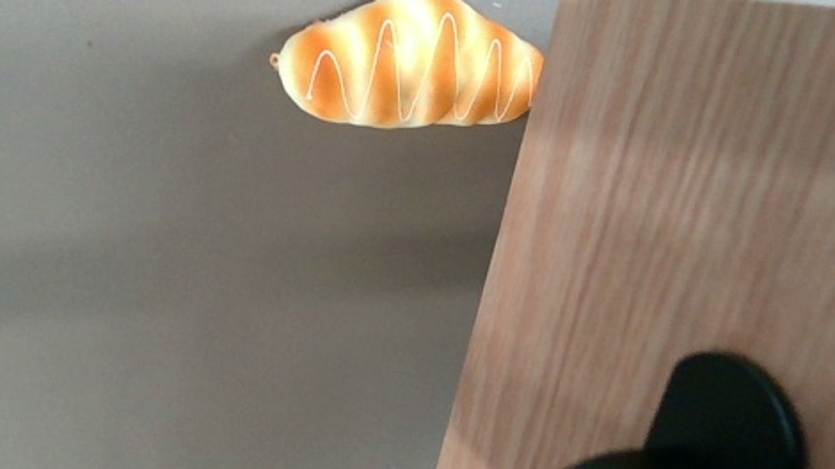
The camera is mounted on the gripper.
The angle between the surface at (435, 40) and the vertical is 74 degrees.
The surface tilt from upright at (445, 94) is 71 degrees.
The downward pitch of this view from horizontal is 61 degrees.
